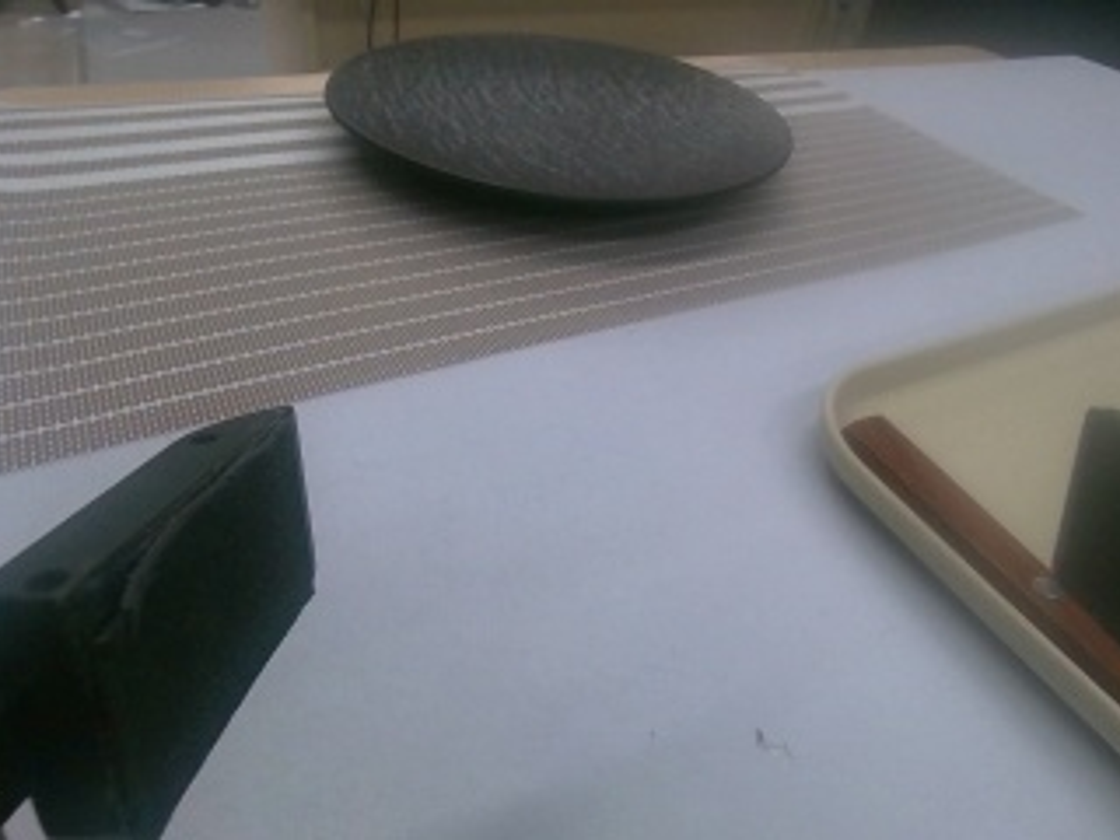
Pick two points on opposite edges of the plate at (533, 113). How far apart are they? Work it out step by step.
Physical size ≈ 20.0 cm
Edge pixels: (326, 90), (788, 148)
Apparent size = √((788 − 326)² + (148 − 90)²) = 466 px
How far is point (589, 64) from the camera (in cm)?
40.4
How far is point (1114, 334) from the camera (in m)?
0.282
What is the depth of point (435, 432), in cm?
20.3
